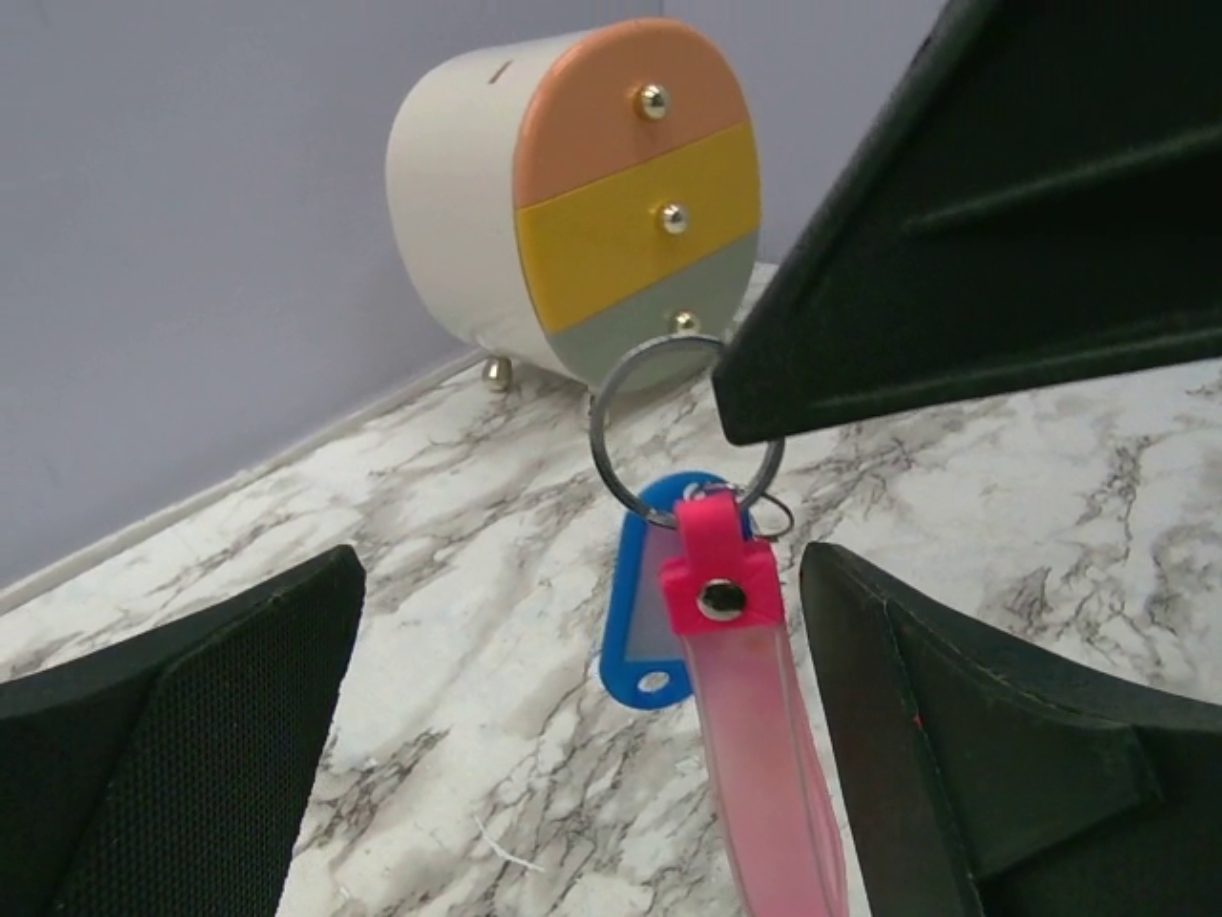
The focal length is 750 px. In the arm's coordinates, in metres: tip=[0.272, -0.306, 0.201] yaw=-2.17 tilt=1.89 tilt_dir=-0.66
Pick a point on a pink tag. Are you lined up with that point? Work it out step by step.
Pink tag: at (770, 788)
Going straight down, the gripper lands: below the image
Gap right in the image: about 0.030 m
Gap up in the image: about -0.037 m, after correcting for the viewing angle (in raw pixels, the point is above the landing spot)
Image right, in the arm's axes = (cos(yaw), sin(yaw)) = (cos(-2.17), sin(-2.17)) = (-0.564, -0.826)
Image up, in the arm's axes = (-sin(yaw), cos(yaw)) = (0.826, -0.564)
Move = gap right * image right + gap up * image up = 0.030 * (-0.564, -0.826) + (-0.037) * (0.826, -0.564) = (-0.047, -0.004) m
Target = tip + move = (0.272, -0.306) + (-0.047, -0.004) = (0.225, -0.310) m
Distance to move = sqrt((-0.047)^2 + (-0.004)^2) = 0.047 m
Lined up (within 0.02 m)? 0.047 >= 0.02, so no
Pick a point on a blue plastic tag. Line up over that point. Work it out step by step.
Blue plastic tag: at (642, 669)
Going straight down, the gripper lands: below the image
Gap right in the image: about 0.010 m
Gap up in the image: about -0.022 m, after correcting for the viewing angle (in raw pixels, the point is above the landing spot)
Image right, in the arm's axes = (cos(yaw), sin(yaw)) = (cos(-2.17), sin(-2.17)) = (-0.564, -0.826)
Image up, in the arm's axes = (-sin(yaw), cos(yaw)) = (0.826, -0.564)
Move = gap right * image right + gap up * image up = 0.010 * (-0.564, -0.826) + (-0.022) * (0.826, -0.564) = (-0.024, 0.004) m
Target = tip + move = (0.272, -0.306) + (-0.024, 0.004) = (0.248, -0.302) m
Distance to move = sqrt((-0.024)^2 + 0.004^2) = 0.024 m
Lined up already (within 0.02 m)? 0.024 >= 0.02, so no
